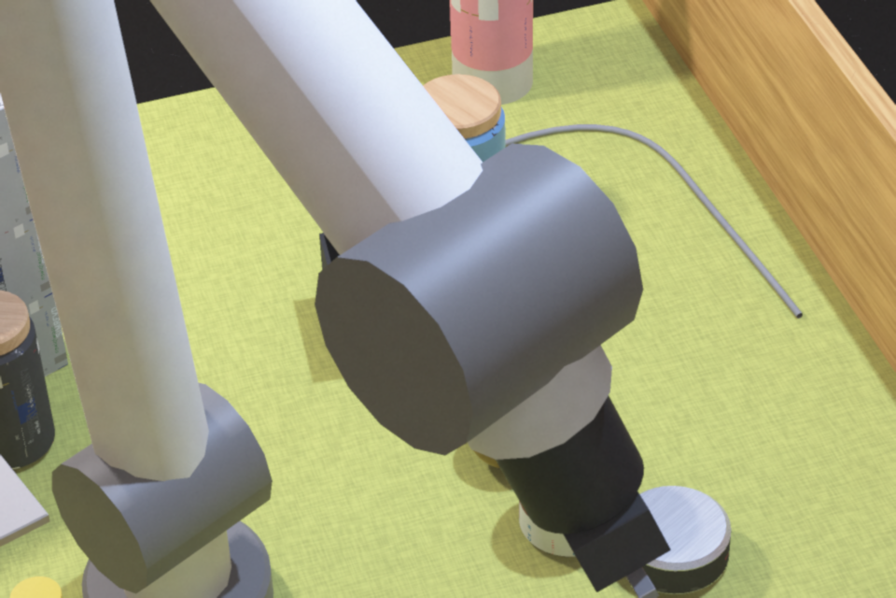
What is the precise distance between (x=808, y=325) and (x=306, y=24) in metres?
0.93

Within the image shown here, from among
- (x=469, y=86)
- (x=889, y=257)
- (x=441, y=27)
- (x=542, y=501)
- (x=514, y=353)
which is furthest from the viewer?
(x=441, y=27)

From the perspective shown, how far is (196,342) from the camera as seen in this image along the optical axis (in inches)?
78.24

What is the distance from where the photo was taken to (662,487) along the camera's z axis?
1.80 meters

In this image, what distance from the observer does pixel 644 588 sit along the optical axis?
118.7 cm

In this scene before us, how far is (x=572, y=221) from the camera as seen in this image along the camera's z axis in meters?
1.10

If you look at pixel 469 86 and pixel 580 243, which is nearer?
pixel 580 243

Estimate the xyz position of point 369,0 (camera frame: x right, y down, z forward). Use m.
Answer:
(-0.118, -0.446, 3.548)

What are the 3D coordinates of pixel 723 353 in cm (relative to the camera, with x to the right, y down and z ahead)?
(22.8, 4.5, 196.0)

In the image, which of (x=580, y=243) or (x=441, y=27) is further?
(x=441, y=27)

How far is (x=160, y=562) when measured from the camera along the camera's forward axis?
5.380ft

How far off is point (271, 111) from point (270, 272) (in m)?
0.91

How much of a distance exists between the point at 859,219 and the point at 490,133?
1.043ft

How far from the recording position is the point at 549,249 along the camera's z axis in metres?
1.09

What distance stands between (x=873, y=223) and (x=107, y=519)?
0.67m

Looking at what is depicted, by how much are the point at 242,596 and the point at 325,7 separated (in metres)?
0.69

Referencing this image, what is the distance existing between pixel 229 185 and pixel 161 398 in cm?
56.8

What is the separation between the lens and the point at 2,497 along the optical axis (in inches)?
57.06

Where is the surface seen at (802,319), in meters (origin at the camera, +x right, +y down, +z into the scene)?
(0.297, 0.017, 1.988)

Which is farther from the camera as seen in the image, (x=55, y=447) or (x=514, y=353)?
(x=55, y=447)

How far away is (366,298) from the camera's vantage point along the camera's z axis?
109.2 cm

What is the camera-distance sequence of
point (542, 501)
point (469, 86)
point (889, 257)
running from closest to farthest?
point (542, 501), point (889, 257), point (469, 86)

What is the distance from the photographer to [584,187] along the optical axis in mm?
1115
